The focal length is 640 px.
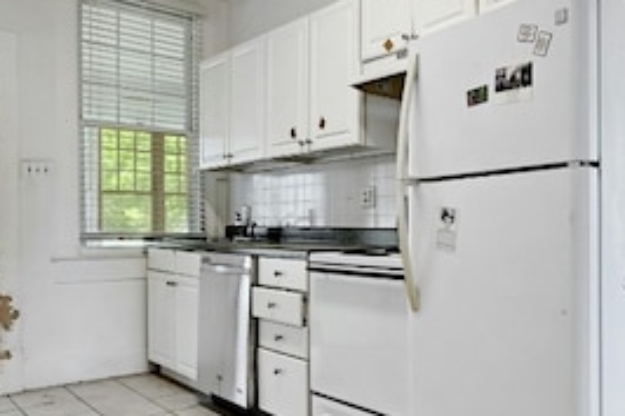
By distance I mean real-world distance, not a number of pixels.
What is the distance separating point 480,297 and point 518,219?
0.27 metres

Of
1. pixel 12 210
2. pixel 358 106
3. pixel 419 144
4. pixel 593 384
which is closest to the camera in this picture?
pixel 593 384

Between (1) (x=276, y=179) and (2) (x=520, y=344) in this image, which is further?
(1) (x=276, y=179)

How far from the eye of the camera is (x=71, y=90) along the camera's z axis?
4520 mm

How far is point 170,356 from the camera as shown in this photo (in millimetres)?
4233

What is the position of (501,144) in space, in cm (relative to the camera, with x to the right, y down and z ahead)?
(55, -18, 178)

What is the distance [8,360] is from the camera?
4238 millimetres

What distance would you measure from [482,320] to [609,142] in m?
0.63

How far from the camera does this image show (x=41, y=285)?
4.36 metres

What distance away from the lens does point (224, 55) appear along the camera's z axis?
4518mm

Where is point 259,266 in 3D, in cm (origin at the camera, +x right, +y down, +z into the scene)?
(-23, 30, 326)

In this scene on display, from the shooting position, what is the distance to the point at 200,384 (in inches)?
146

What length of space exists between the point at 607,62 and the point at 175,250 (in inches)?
122

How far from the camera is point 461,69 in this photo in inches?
76.4

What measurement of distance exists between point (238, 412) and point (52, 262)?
1.66m

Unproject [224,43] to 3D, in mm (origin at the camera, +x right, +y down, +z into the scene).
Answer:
(-598, -1225, 5124)

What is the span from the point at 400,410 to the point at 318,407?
54cm

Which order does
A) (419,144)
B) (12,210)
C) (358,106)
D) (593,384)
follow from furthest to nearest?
(12,210), (358,106), (419,144), (593,384)

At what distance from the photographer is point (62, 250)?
4433 millimetres

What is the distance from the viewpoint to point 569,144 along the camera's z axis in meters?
1.57

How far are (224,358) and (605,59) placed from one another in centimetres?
254

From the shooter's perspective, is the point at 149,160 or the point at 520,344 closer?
the point at 520,344

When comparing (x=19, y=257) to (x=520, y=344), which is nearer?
(x=520, y=344)
